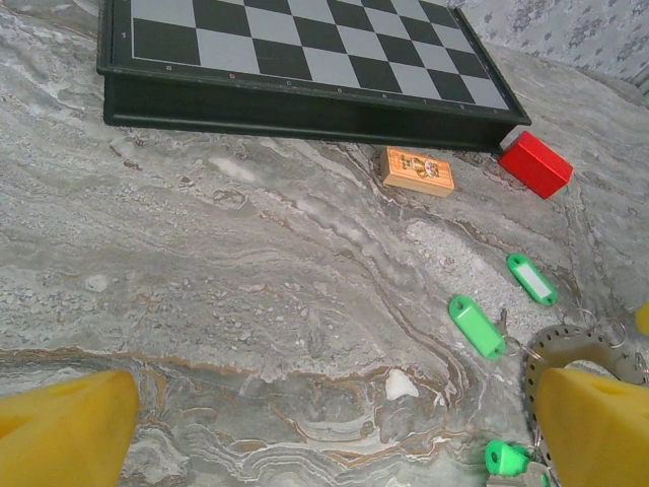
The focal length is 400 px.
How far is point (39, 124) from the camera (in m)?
0.24
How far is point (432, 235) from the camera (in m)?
0.31
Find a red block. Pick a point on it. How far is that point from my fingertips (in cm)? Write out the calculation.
Where the fingertips would meet: at (335, 393), depth ≈ 9.3 cm
Red block: at (544, 171), depth ≈ 37.2 cm
Ahead = object depth − fingertip depth = 37.2 − 9.3 = 27.9 cm
Right of the fingertips ≈ 20.1 cm
Down from the fingertips ≈ -10.3 cm
Distance = √(ahead² + right² + down²) = √(27.9² + 20.1² + (-10.3)²) = 35.9 cm
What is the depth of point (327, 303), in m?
0.25
